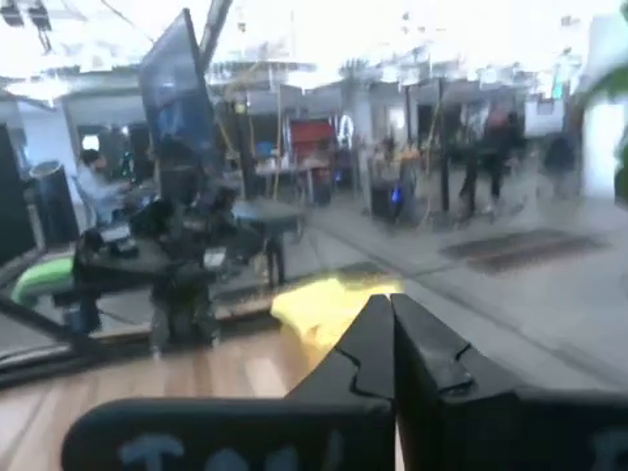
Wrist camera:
### What's the camera's distance to the spot at (x=221, y=198) in m? Answer in JSON.
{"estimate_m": 0.72}

### What's the camera's distance to the spot at (x=423, y=29) in m? Answer in JSON.
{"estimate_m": 4.42}

### What's the camera's distance to the spot at (x=83, y=387) in m? Answer in JSON.
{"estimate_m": 0.71}

### What's the camera's distance to the spot at (x=610, y=338) in m? Answer in JSON.
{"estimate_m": 2.22}

### What's the camera's distance to the spot at (x=450, y=32) in m? Answer in JSON.
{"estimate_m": 4.39}

### What's the camera's distance to the spot at (x=43, y=34) in m? Answer in JSON.
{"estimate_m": 4.00}

